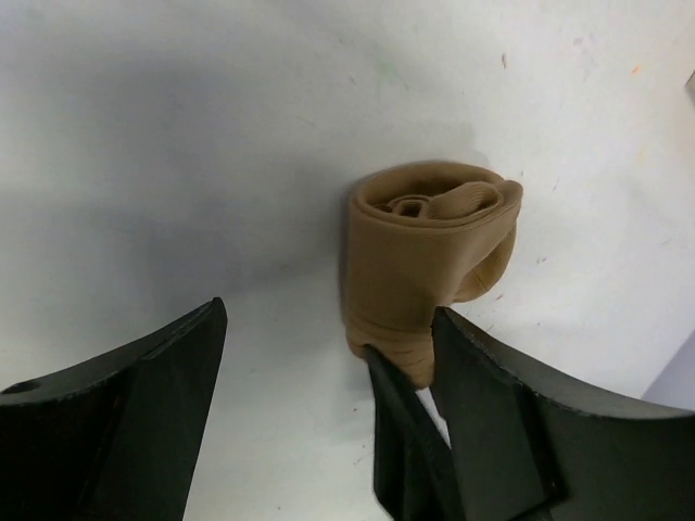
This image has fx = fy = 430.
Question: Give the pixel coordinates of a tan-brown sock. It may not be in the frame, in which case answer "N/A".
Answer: column 418, row 244

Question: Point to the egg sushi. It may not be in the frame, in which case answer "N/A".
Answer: N/A

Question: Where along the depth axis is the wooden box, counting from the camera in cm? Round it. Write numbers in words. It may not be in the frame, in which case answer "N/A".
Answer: N/A

